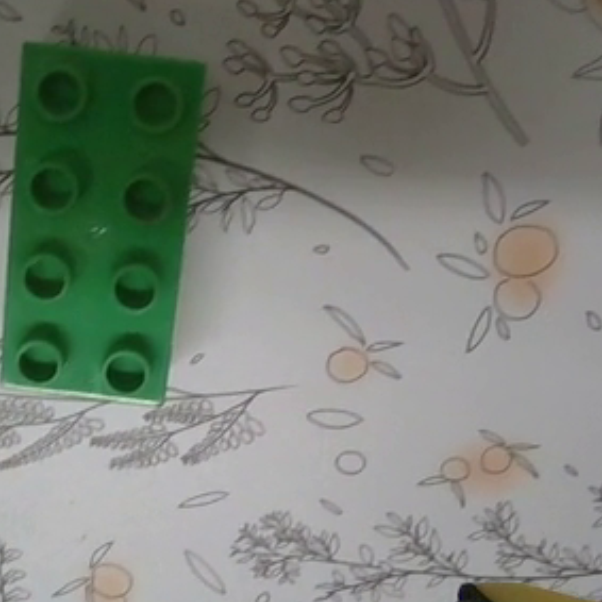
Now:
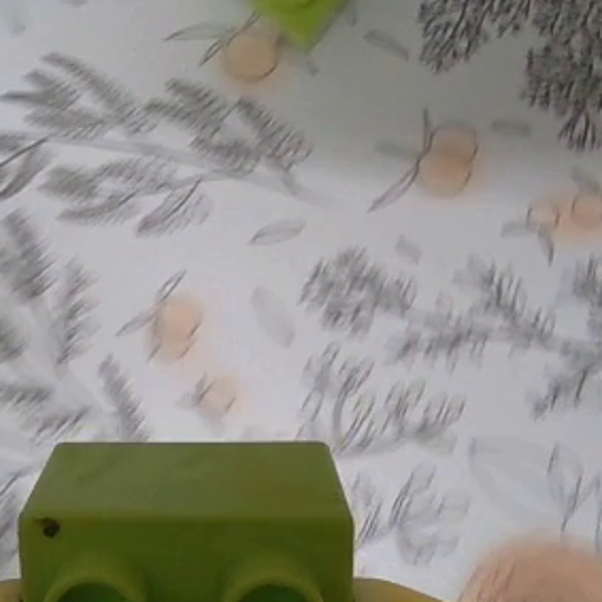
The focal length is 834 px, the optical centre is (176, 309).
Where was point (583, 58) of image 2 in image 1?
out of view
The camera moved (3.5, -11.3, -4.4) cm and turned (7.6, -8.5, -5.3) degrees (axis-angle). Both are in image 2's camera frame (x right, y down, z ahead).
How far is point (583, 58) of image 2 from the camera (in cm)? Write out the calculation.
Same point in image 1: out of view, so can't triangulate
Depth ≈ 16.8 cm
